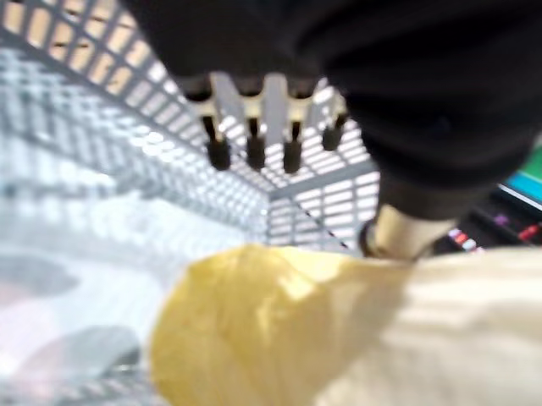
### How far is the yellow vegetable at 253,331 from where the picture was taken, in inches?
Close to 6in.

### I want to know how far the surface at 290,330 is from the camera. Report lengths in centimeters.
14cm or so.

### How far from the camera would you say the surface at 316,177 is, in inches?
Roughly 13in from the viewpoint.

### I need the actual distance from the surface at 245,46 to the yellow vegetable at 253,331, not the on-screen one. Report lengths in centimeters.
Around 14cm, point to point.

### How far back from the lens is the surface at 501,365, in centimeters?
The depth is 10cm.

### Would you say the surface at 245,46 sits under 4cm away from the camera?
nope

